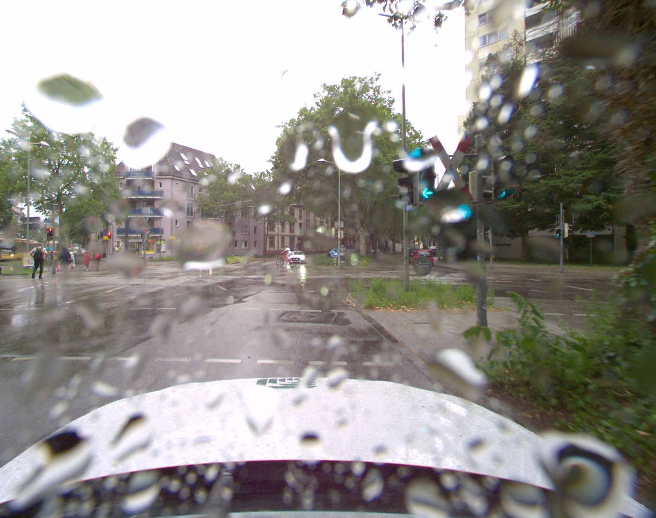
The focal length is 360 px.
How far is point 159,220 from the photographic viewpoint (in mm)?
49906

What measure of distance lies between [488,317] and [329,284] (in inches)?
771

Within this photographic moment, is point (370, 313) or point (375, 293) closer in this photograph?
point (370, 313)

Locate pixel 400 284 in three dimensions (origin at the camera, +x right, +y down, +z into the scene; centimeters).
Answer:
(219, 77, 1178)

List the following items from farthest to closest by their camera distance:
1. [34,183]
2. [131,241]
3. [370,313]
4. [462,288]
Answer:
[131,241] > [34,183] > [462,288] > [370,313]

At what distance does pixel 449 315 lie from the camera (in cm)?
827

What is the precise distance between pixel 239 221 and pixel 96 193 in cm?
3155

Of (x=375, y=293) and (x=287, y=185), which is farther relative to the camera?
(x=287, y=185)

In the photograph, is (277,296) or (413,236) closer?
(413,236)

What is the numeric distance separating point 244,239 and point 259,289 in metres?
55.7

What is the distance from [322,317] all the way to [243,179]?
3302 cm

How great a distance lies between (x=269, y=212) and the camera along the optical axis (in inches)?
2508

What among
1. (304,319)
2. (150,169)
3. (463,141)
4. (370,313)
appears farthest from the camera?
(150,169)

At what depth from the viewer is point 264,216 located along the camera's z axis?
6313 cm

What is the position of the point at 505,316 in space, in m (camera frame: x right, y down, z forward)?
(3.72, 1.19, 8.35)

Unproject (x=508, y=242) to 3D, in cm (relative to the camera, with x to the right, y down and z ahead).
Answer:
(2070, -204, 4536)

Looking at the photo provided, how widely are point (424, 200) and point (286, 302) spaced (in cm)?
465

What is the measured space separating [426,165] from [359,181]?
28274mm

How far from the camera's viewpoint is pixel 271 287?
41.6 ft

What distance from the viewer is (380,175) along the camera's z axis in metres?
39.0

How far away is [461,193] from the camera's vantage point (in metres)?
6.87

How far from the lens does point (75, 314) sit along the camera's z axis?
25.2 feet

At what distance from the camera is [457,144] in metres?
6.82
